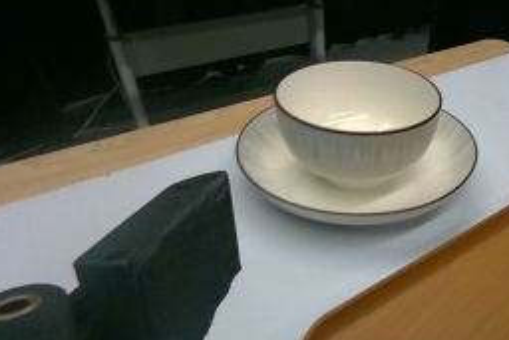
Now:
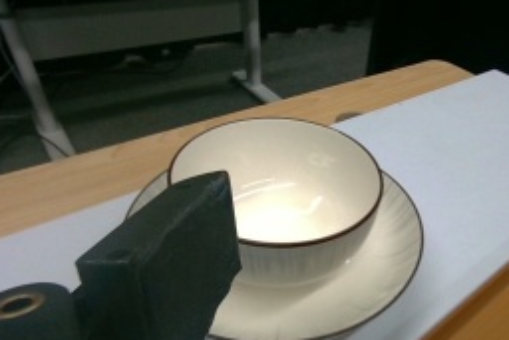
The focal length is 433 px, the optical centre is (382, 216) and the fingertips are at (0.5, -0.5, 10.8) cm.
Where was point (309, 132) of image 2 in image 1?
[382, 72]
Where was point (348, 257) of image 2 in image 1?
[414, 158]
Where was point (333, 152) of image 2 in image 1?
[401, 85]
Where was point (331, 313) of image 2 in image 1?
[400, 201]
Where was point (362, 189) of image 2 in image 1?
[426, 111]
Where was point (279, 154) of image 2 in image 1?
[356, 92]
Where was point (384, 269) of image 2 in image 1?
[444, 180]
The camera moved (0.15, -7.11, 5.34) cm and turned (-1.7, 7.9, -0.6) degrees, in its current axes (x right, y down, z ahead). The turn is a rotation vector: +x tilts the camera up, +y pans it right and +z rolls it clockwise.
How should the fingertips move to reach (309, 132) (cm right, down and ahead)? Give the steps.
Match in image 1: (382, 72)
Lens distortion: small
Without the rotation = (382, 72) rotated by (1.7, -7.9, 0.6) degrees = (323, 56)
Parallax in y = 56 - 132 = -76 px
Pixels from centre = 56 - 216 = -160 px
Depth = (focal length · move down - pixels from centre · move ahead) / parallax = (433 · (-7.11) - (-160) · 5.34) / (-76) = (-3078.63 - (-854.4)) / (-76) = -2224.23 / (-76) = 29.3 cm
Right of the camera = (x - centre x) · depth / focal length = (309 - 382) · 29.3 / 433 = -4.9 cm
Down from the camera = (y - centre y) · depth / focal length = (132 - 216) · 29.3 / 433 = -5.7 cm
Offset = (right, down, depth) - fingertips = (-4.9, -5.7, 29.3) - (0.5, -0.5, 10.8) = (-5.4, -5.2, 18.5) cm
Between the fingers? no
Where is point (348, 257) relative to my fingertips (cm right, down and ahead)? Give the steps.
Match in image 1: (414, 158)
Lens distortion: small
Without the rotation = (414, 158) rotated by (1.7, -7.9, 0.6) degrees = (355, 145)
Parallax in y = 145 - 257 = -112 px
Pixels from centre = 145 - 216 = -71 px
Depth = (focal length · move down - pixels from centre · move ahead) / parallax = (433 · (-7.11) - (-71) · 5.34) / (-112) = (-3078.63 - (-379.14)) / (-112) = -2699.49 / (-112) = 24.1 cm
Right of the camera = (x - centre x) · depth / focal length = (348 - 382) · 24.1 / 433 = -1.9 cm
Down from the camera = (y - centre y) · depth / focal length = (257 - 216) · 24.1 / 433 = 2.3 cm
Offset = (right, down, depth) - fingertips = (-1.9, 2.3, 24.1) - (0.5, -0.5, 10.8) = (-2.4, 2.8, 13.3) cm
Between the fingers? no
